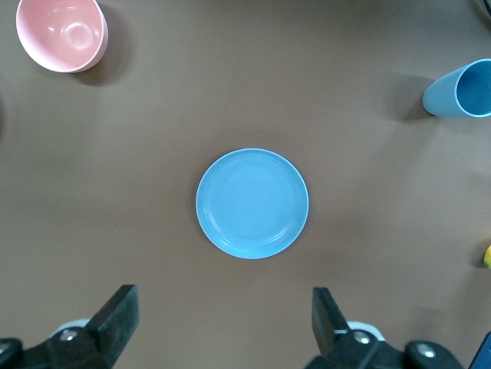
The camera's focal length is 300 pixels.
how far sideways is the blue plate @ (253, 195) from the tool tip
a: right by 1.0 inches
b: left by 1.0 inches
a: right by 1.0 inches
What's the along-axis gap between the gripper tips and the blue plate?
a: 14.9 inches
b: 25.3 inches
a: 14.9 inches
